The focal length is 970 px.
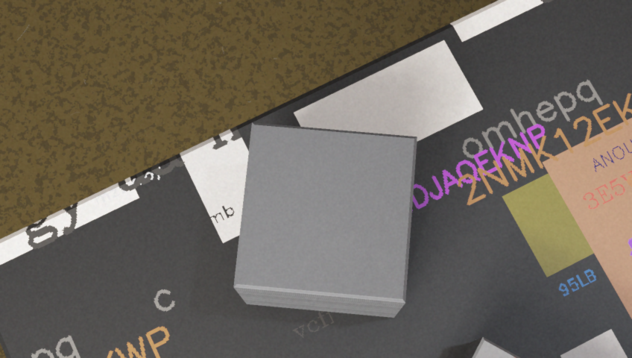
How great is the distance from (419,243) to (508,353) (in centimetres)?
5.3

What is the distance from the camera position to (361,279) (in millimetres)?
279

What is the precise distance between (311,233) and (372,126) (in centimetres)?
7.1

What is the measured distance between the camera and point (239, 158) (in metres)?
0.339

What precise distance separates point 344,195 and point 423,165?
2.41 inches

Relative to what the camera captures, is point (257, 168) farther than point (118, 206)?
No

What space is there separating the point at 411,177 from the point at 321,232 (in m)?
0.031

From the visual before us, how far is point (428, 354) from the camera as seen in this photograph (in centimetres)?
32.3

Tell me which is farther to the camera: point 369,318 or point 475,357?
point 369,318

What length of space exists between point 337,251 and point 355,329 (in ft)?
0.176

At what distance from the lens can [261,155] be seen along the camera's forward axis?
0.287 metres

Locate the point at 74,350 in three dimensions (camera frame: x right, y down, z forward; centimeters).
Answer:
(-8.1, 5.7, 32.4)

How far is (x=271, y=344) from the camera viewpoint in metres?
0.324

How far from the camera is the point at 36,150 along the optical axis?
107.8 cm

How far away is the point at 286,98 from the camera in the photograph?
3.571 feet

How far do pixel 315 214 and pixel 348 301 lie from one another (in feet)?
0.094

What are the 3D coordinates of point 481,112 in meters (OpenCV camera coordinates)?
(0.059, -0.023, 0.342)

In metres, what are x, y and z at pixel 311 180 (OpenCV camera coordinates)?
(-0.001, 0.001, 0.286)

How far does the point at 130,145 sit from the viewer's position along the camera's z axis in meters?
1.078

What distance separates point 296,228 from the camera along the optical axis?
0.282 m

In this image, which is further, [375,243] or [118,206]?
[118,206]
